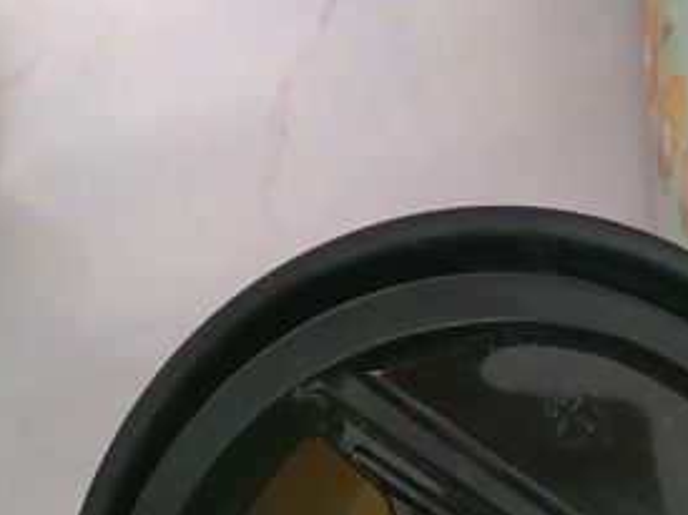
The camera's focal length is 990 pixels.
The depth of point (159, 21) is 42 centimeters.
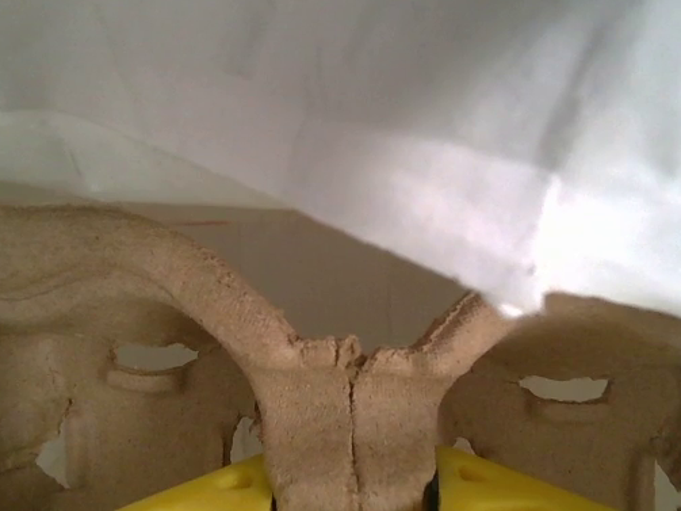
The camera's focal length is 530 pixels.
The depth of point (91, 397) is 11 centimeters.
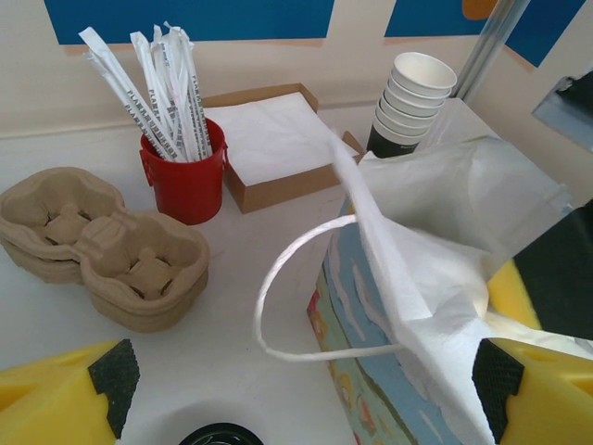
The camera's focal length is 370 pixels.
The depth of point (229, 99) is 62 centimeters.
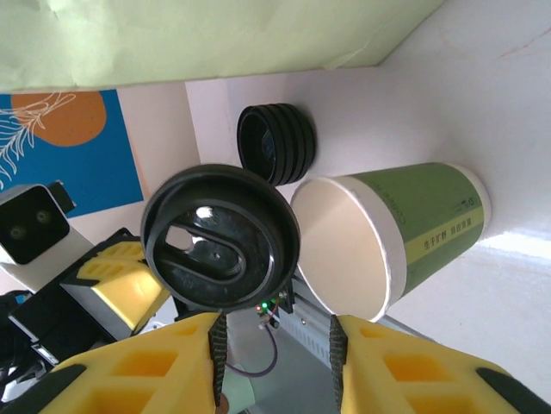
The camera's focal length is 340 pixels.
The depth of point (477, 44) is 20 centimeters.
